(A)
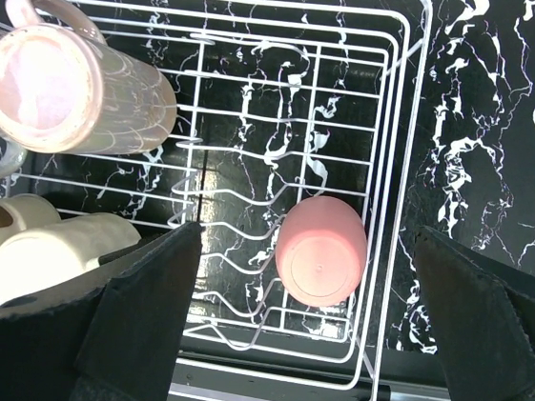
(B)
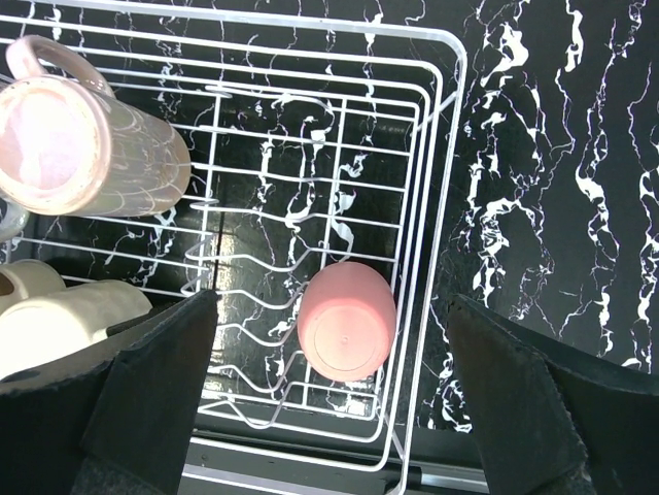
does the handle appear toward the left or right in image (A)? Left
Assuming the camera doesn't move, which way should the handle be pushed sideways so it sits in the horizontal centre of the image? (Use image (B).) Right
